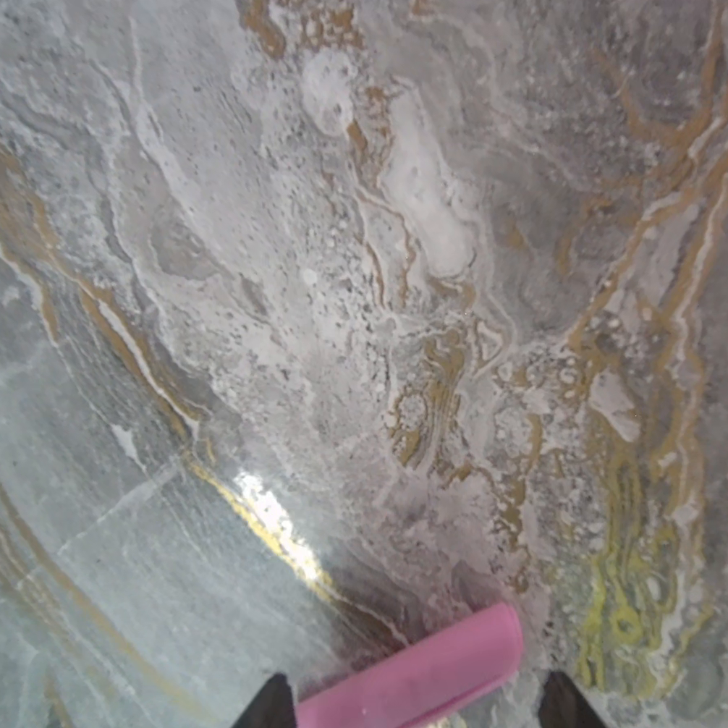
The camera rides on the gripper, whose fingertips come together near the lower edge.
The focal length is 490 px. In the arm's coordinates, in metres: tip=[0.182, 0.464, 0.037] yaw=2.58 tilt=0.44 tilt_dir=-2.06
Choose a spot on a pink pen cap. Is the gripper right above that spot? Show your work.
Pink pen cap: pixel (388, 700)
Going straight down, the gripper lands at: (415, 671)
Offset right in the picture ~ -0.005 m
Offset up in the picture ~ -0.007 m
Picture right, in the arm's axes = (cos(yaw), sin(yaw)) = (cos(2.58), sin(2.58)) = (-0.846, 0.533)
Picture up, in the arm's axes = (-sin(yaw), cos(yaw)) = (-0.533, -0.846)
Move = offset right * picture right + offset up * picture up = -0.005 * (-0.846, 0.533) + (-0.007) * (-0.533, -0.846) = (0.008, 0.003) m
New position = tip + move = (0.182, 0.464) + (0.008, 0.003) = (0.190, 0.467) m
Distance to move = sqrt(0.008**2 + 0.003**2) = 0.009 m
Lined up (within 0.02 m)? 0.009 < 0.02, so yes
